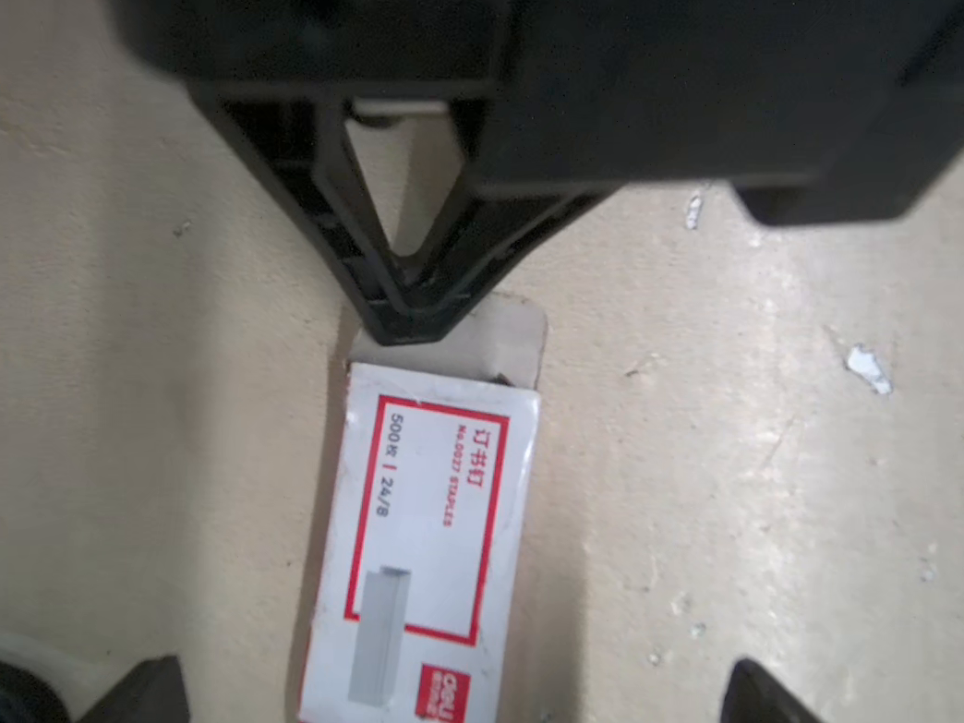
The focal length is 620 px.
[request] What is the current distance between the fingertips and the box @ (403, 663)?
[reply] about 3.4 cm
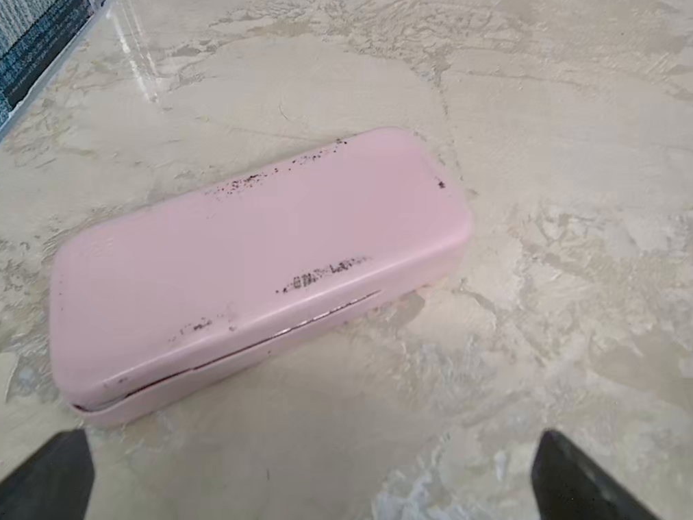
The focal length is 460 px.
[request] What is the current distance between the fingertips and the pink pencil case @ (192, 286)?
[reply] about 8.7 cm
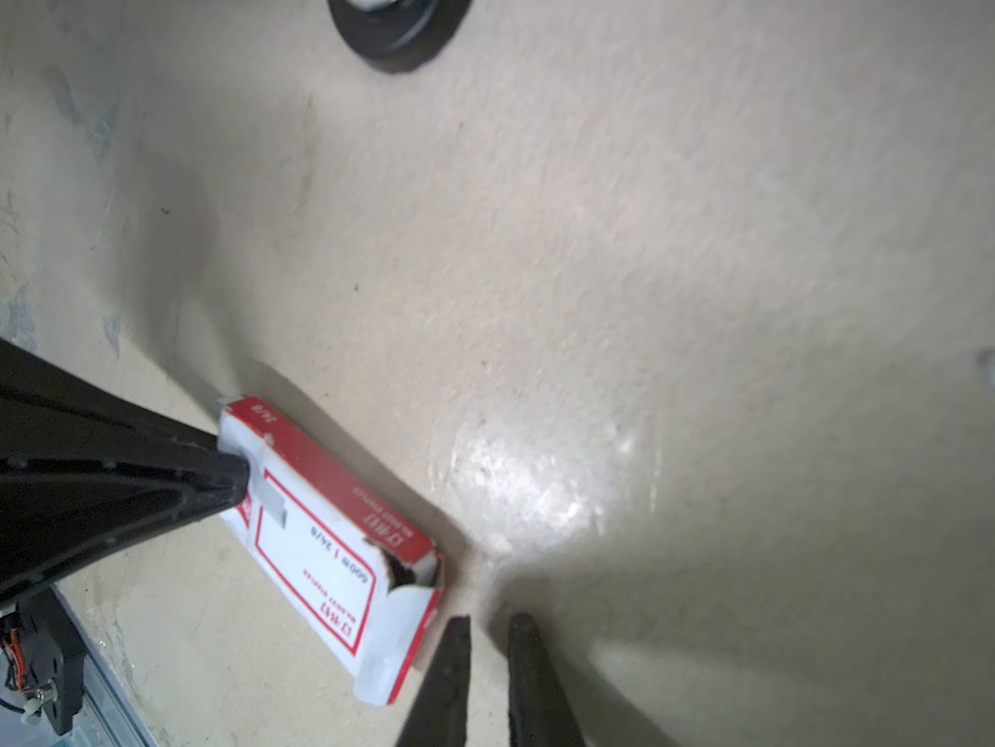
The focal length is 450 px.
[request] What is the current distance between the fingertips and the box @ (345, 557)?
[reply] about 3.8 cm
